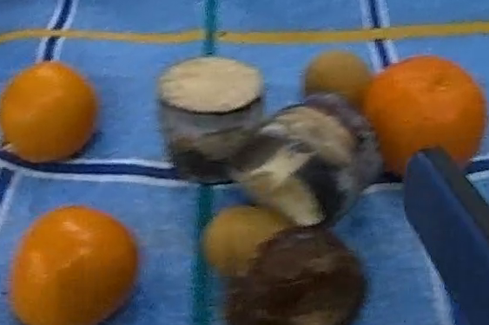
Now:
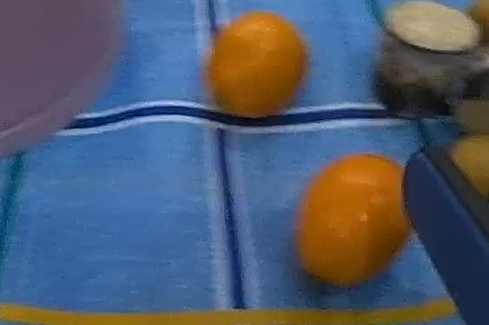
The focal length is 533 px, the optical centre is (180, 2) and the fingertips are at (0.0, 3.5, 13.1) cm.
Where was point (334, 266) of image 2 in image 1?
[29, 309]
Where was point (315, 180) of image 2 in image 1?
[36, 224]
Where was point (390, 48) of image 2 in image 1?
[161, 106]
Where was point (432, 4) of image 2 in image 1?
[227, 62]
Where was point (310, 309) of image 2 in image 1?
out of view
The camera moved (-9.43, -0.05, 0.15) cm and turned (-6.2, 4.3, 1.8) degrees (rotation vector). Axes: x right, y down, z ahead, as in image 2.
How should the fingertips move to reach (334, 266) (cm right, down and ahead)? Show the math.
Match in image 1: (29, 309)
Lens distortion: too large to triangulate
Estimated depth: about 13.2 cm
Right of the camera: about 4.3 cm
Down from the camera: about 7.5 cm
Offset = (right, down, depth) - fingertips = (4.3, 7.5, 13.2) - (0.0, 3.5, 13.1) = (4.3, 4.0, 0.1) cm
Between the fingers? no
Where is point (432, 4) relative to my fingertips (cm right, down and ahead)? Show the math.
Match in image 1: (227, 62)
Lens distortion: too large to triangulate
Estimated depth: about 18.7 cm
Right of the camera: about 9.6 cm
Down from the camera: about 0.1 cm
Offset = (right, down, depth) - fingertips = (9.6, 0.1, 18.7) - (0.0, 3.5, 13.1) = (9.6, -3.4, 5.6) cm
Between the fingers? no
